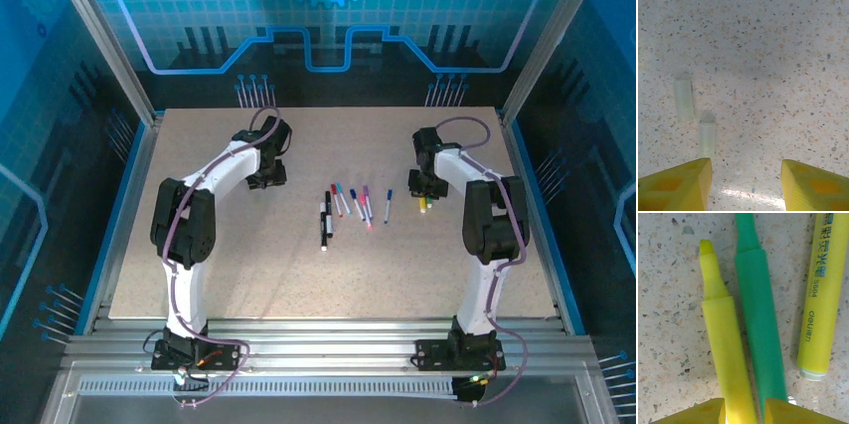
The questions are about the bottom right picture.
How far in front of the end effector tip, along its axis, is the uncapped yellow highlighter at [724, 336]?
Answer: 1.3 cm.
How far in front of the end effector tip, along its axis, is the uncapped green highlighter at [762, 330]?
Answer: 1.5 cm.
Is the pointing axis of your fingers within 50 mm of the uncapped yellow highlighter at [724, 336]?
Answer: Yes.
